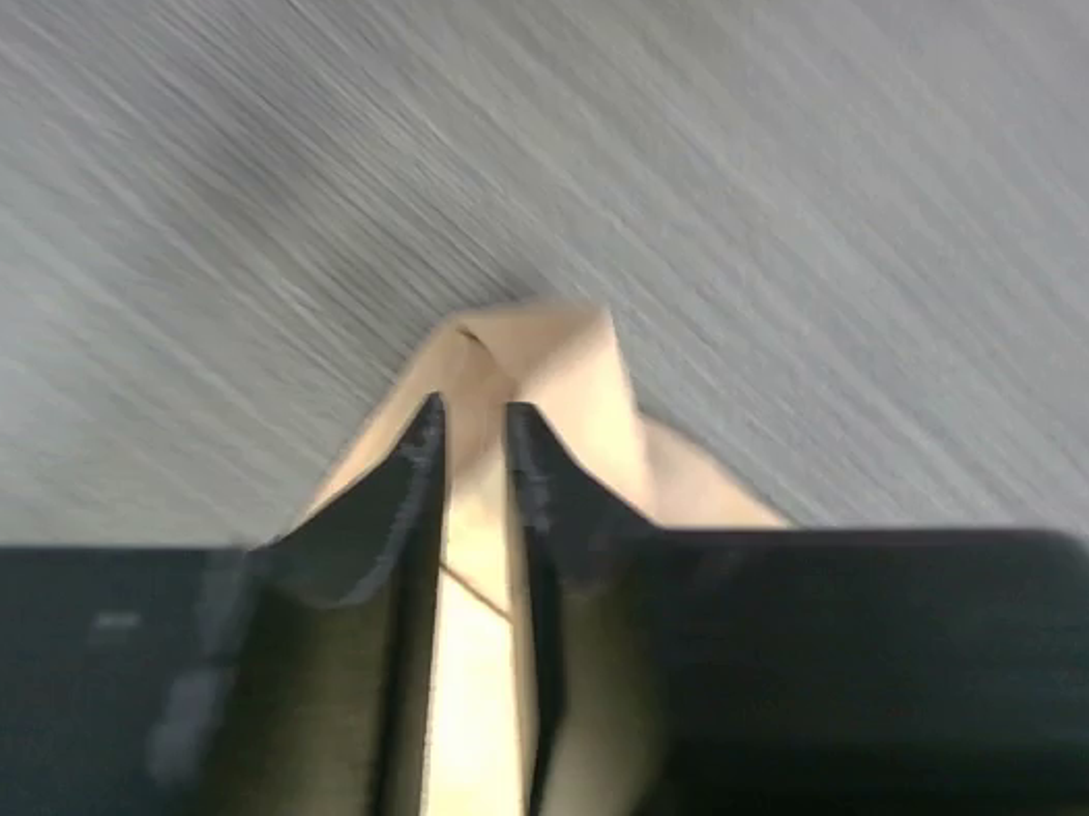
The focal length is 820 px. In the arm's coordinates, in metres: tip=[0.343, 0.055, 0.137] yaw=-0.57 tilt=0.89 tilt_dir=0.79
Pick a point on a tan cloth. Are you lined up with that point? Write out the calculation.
Tan cloth: at (545, 355)
Where the gripper would land if lowered vertically: (393, 374)
Error right in the image ≈ 0.041 m
Error up in the image ≈ 0.008 m
Image right, in the arm's axes = (cos(yaw), sin(yaw)) = (cos(-0.57), sin(-0.57)) = (0.842, -0.540)
Image up, in the arm's axes = (-sin(yaw), cos(yaw)) = (0.540, 0.842)
Move = error right · image right + error up · image up = 0.041 · (0.842, -0.540) + 0.008 · (0.540, 0.842) = (0.039, -0.015) m
Target = tip + move = (0.343, 0.055) + (0.039, -0.015) = (0.382, 0.040) m
Distance to move = √(0.039² + (-0.015)²) = 0.042 m
Lined up (within 0.02 m)? 0.042 ≥ 0.02, so no
